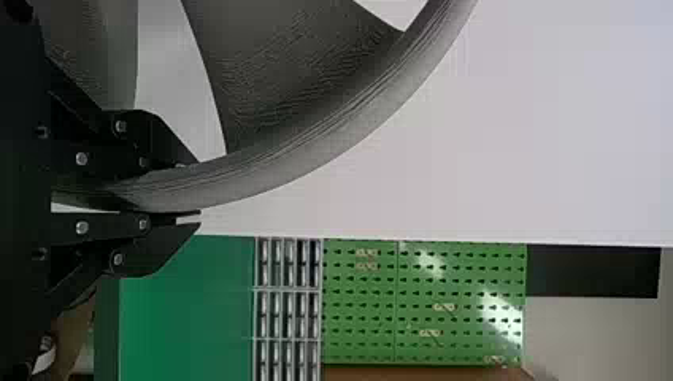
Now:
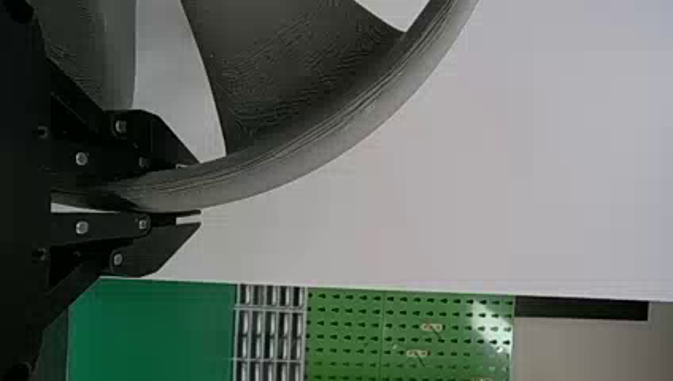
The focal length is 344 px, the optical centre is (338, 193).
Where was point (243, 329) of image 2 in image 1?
[262, 309]
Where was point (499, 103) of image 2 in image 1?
[509, 67]
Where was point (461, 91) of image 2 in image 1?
[473, 56]
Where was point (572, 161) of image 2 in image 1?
[578, 119]
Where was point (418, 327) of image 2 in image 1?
[431, 307]
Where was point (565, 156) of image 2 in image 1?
[572, 114]
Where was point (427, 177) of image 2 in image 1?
[443, 136]
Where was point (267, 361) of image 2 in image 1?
[285, 340]
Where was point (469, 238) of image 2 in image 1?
[483, 193]
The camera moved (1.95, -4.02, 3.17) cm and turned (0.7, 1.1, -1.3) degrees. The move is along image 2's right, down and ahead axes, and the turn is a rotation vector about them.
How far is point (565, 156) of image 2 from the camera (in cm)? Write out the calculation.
In image 1: (572, 114)
Lens distortion: small
Corrected for the turn = (572, 114) rotated by (-0.7, -1.1, 1.3) degrees = (564, 125)
Disparity in y = 125 - 156 = -31 px
Pixels from centre = 125 - 193 = -68 px
Depth = (focal length * move down - pixels from centre * move ahead) / disparity = (344 * (-4.02) - (-68) * 3.17) / (-31) = (-1382.88 - (-215.56)) / (-31) = -1167.32 / (-31) = 37.7 cm
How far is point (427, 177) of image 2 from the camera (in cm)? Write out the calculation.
In image 1: (443, 136)
Lens distortion: small
Corrected for the turn = (443, 136) rotated by (-0.7, -1.1, 1.3) degrees = (437, 143)
Disparity in y = 143 - 177 = -34 px
Pixels from centre = 143 - 193 = -50 px
Depth = (focal length * move down - pixels from centre * move ahead) / disparity = (344 * (-4.02) - (-50) * 3.17) / (-34) = (-1382.88 - (-158.5)) / (-34) = -1224.38 / (-34) = 36.0 cm
